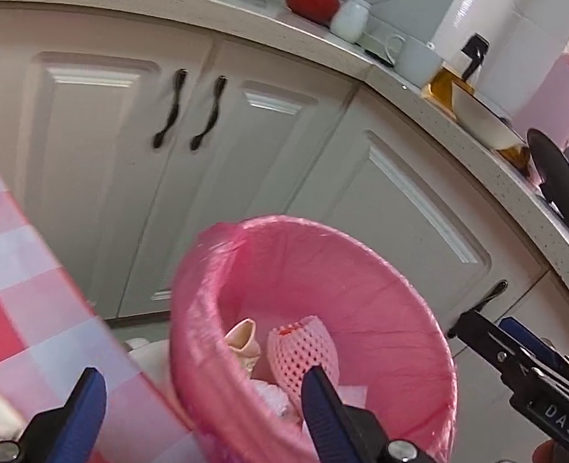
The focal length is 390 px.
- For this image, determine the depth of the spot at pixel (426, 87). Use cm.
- 76.7 centimetres.
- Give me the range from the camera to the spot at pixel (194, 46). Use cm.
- 47.1 centimetres.
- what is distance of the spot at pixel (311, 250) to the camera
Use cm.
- 38.2 centimetres.
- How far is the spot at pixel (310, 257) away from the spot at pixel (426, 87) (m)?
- 0.585 metres.
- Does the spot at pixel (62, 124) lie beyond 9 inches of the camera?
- Yes.
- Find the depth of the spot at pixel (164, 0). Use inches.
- 14.9 inches.
